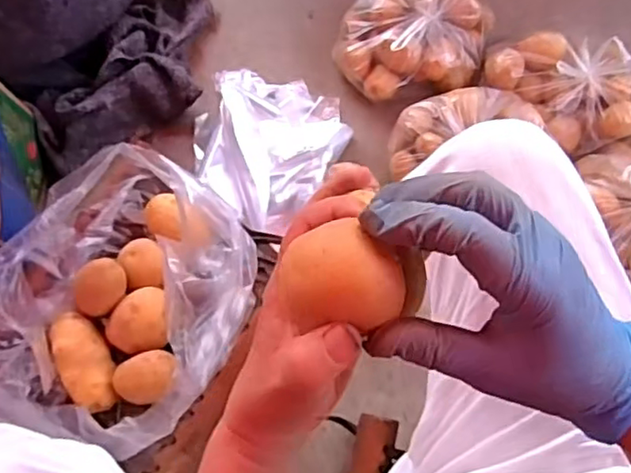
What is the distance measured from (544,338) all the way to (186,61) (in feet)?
3.053

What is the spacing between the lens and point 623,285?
0.465m

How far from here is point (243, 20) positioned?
111.1cm

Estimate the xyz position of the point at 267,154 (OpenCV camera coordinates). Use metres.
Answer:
(-0.068, -0.126, 0.954)

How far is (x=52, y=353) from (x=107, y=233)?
0.410 ft

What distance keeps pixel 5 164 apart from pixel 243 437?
1.503ft

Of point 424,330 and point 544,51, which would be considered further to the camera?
point 544,51

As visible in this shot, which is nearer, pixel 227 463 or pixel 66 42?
pixel 227 463

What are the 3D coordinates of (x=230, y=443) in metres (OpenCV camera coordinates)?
(-0.040, 0.101, 0.324)

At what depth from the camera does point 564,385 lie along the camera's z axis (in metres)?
0.265

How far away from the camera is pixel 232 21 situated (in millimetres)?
1109

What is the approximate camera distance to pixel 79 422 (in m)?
0.565

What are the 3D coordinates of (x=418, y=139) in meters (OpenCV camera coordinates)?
(0.156, -0.146, 0.914)

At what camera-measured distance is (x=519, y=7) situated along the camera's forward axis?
3.494 ft

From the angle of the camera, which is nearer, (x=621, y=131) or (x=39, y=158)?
(x=621, y=131)

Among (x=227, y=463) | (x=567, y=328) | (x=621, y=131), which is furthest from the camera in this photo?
(x=621, y=131)

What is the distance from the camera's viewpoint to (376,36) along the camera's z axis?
99.1cm

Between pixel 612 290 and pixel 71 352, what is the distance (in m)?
0.483

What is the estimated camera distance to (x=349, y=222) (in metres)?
0.267

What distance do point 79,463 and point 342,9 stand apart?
2.764 ft

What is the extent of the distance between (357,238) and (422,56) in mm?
766

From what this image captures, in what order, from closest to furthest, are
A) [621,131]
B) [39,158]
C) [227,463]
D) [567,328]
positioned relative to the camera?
[567,328], [227,463], [621,131], [39,158]

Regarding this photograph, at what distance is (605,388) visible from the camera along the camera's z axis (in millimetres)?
265
